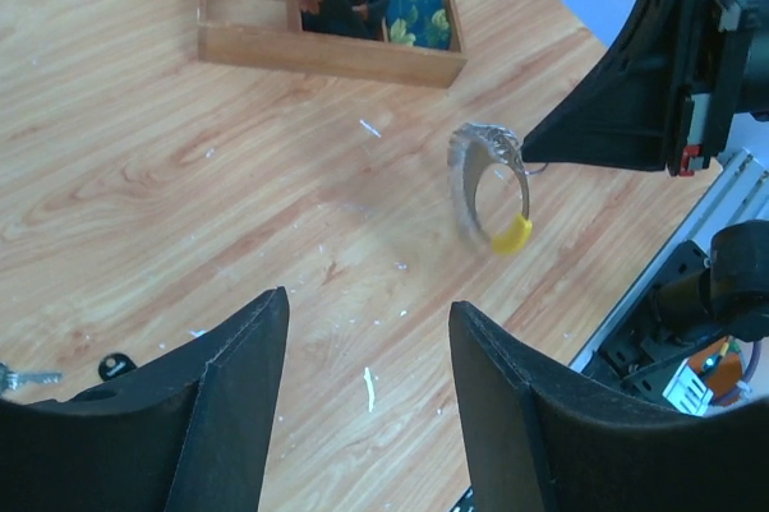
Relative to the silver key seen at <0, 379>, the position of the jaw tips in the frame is higher.
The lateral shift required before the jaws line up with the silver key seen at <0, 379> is 24.6 centimeters to the left.
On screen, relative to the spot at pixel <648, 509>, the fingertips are higher.
